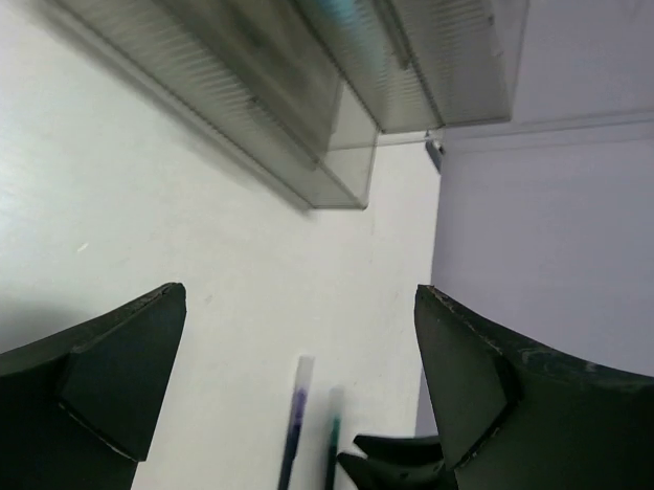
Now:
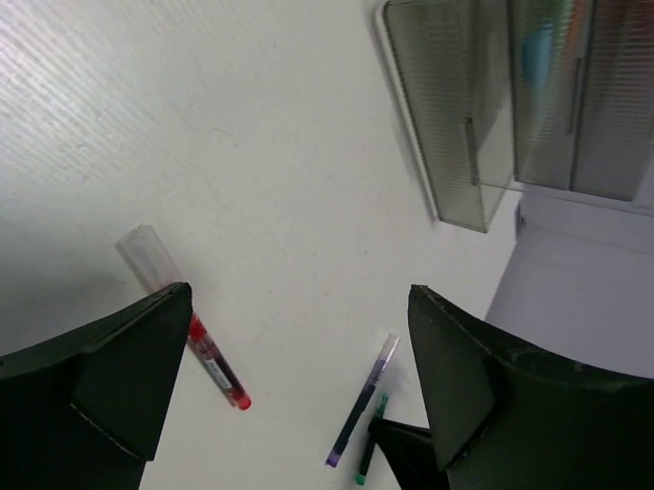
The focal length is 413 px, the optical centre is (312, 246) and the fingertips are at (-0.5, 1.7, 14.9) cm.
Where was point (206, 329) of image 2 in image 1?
out of view
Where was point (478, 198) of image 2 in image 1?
[332, 179]
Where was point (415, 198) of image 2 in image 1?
[264, 200]
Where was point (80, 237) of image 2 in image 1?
out of view
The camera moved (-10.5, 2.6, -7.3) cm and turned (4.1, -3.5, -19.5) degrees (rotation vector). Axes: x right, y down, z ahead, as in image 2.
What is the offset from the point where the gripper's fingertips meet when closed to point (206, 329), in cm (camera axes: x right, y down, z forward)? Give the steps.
Same point in image 1: out of view, so can't triangulate
Estimated depth: about 22.2 cm
Right of the camera = (x - centre x) * depth / focal length = (206 - 312) * 22.2 / 413 = -5.7 cm
Down from the camera = (y - centre y) * depth / focal length = (329 - 246) * 22.2 / 413 = 4.5 cm
Offset = (right, down, depth) - fingertips = (-5.7, 4.5, 22.2) - (-0.5, 1.7, 14.9) = (-5.2, 2.8, 7.3) cm
Between the fingers? no
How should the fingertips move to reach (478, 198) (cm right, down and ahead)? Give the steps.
Same point in image 1: (332, 179)
Lens distortion: small
With the camera's turn undone = (332, 179) rotated by (-4.1, 3.5, 19.5) degrees = (373, 223)
Parallax in x = 373 - 478 = -105 px
Pixels from centre = 373 - 312 = 61 px
Depth = (focal length * move right - pixels from centre * move ahead) / parallax = (413 * (-10.5) - 61 * (-7.3)) / (-105) = (-4336.5 - (-445.3)) / (-105) = -3891.2 / (-105) = 37.1 cm
Right of the camera: about 15.1 cm
Down from the camera: about -4.4 cm
Offset = (right, down, depth) - fingertips = (15.1, -4.4, 37.1) - (-0.5, 1.7, 14.9) = (15.6, -6.1, 22.2) cm
Between the fingers? no
